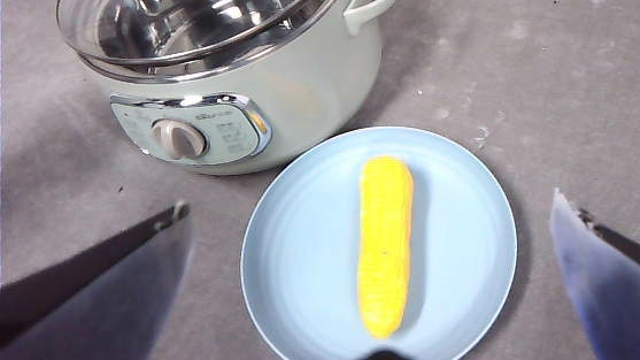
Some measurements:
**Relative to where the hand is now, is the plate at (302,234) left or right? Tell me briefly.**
The plate? left.

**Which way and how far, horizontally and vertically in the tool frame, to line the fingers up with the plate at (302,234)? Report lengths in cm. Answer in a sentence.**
Go 5.7cm to the left and 16.0cm down.

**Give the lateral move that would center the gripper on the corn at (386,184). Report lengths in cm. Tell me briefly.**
Roughly 0.8cm to the right.

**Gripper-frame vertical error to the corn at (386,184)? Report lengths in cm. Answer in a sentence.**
You'd move 11.3cm down.

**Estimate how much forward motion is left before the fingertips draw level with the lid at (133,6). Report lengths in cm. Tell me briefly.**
Still 36.1cm.

